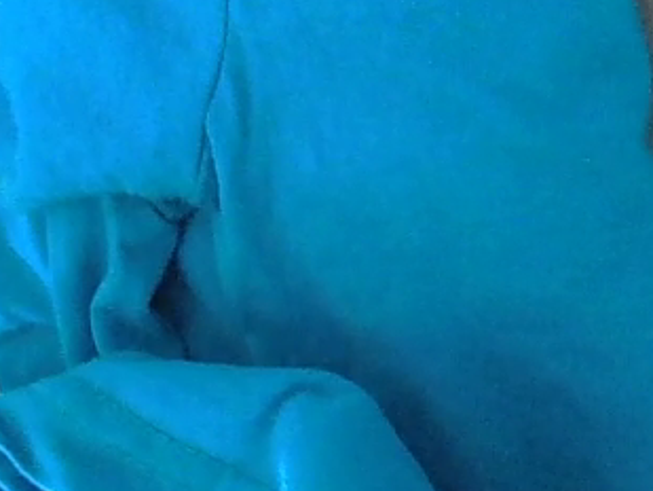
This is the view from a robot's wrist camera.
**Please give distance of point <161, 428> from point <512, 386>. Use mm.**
About 62 mm.

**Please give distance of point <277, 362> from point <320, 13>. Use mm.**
About 66 mm.

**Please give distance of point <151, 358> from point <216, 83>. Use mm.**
About 54 mm.

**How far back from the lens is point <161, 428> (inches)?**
Roughly 5.7 in from the viewpoint.

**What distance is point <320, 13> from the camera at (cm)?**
About 14.4 cm from the camera.

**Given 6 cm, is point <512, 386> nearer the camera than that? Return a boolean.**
False

